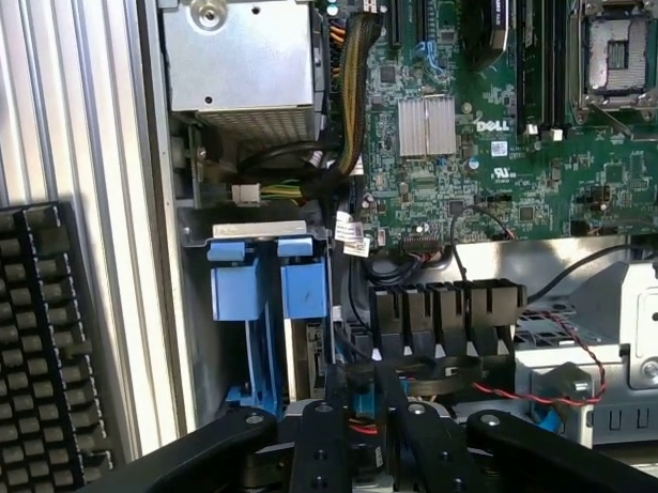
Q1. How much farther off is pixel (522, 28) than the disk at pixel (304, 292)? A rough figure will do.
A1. 4 inches

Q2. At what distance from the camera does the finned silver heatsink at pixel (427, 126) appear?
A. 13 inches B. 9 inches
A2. A

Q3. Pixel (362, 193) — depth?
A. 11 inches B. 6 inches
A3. A

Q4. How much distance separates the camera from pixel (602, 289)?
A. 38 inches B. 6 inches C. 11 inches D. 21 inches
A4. C

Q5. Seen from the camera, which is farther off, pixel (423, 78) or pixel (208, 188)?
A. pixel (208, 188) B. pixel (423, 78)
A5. B

